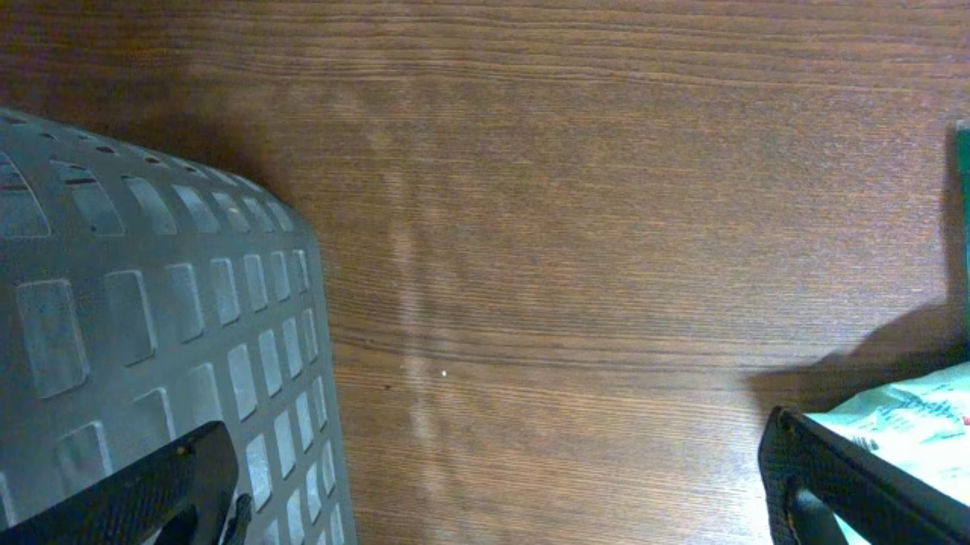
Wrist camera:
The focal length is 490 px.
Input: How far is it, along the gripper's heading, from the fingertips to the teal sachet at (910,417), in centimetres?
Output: approx. 11.7cm
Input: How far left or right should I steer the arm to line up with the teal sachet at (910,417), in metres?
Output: 0.212m to the right
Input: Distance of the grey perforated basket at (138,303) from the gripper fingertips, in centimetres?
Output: approx. 11.0cm
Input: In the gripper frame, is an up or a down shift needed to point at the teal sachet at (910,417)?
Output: down
